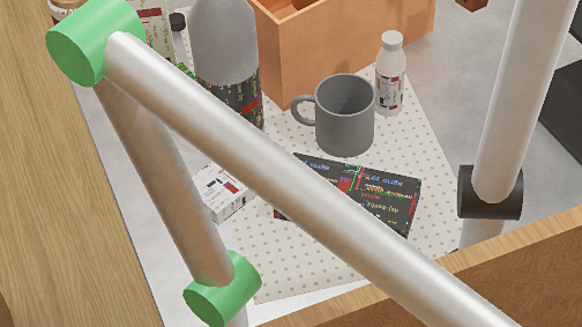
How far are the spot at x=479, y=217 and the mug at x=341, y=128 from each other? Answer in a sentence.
Measured point to point, the spot at x=479, y=217 and the mug at x=341, y=128 are 0.3 m apart.
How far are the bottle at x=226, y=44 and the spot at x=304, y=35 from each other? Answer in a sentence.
Measured point to point, the bottle at x=226, y=44 and the spot at x=304, y=35 are 0.2 m apart.
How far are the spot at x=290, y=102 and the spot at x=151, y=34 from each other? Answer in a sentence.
Measured point to point, the spot at x=290, y=102 and the spot at x=151, y=34 are 0.2 m apart.
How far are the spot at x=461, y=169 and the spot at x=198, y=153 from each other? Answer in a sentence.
Measured point to point, the spot at x=461, y=169 and the spot at x=198, y=153 are 0.5 m apart.
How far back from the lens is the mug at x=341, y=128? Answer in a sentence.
The mug at x=341, y=128 lies at roughly 1.3 m from the camera.
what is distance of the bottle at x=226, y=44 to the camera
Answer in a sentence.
The depth of the bottle at x=226, y=44 is 1.2 m.
